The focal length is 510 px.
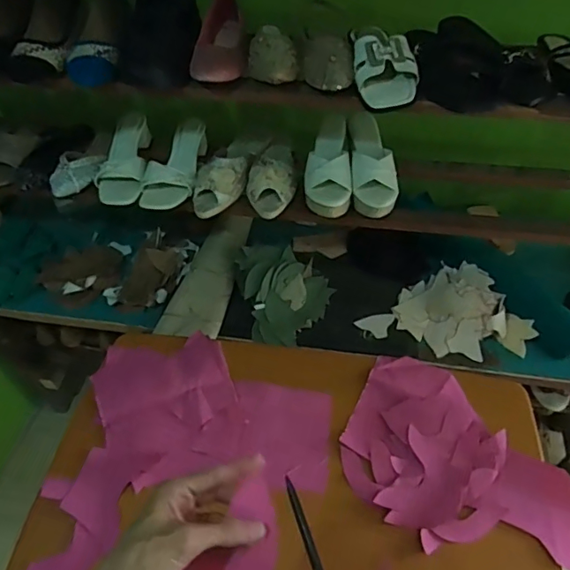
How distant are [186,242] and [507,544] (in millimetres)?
860

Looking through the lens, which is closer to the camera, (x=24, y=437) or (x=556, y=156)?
(x=556, y=156)

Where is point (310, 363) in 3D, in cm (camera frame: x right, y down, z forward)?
(4.4, 13.7, 89.8)

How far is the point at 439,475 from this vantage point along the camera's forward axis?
0.750 meters

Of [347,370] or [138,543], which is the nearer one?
[138,543]

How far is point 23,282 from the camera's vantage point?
1.135m

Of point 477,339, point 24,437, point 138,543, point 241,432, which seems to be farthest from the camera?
point 24,437

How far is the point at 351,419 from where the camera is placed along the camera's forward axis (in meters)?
0.817

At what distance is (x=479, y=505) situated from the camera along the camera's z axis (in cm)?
72.4

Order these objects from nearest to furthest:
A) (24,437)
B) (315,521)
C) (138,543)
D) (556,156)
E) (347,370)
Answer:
(138,543) < (315,521) < (347,370) < (556,156) < (24,437)

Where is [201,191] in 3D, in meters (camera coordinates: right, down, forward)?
(-0.150, -0.168, 0.921)

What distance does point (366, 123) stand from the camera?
96.4 centimetres

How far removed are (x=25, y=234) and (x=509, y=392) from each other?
1.133m

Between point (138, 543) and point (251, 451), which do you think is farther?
point (251, 451)

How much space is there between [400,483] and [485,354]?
0.375 meters

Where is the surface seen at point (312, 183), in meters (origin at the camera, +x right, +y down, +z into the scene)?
(0.049, -0.178, 0.901)

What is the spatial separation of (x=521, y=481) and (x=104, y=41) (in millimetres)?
914

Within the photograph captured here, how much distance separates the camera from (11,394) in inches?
55.23

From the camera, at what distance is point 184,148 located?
0.976 metres

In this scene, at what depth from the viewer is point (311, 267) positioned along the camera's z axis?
1.112 meters

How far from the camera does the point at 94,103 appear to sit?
1.098 m

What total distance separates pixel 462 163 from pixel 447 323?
1.057 ft

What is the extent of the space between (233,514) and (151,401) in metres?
0.436
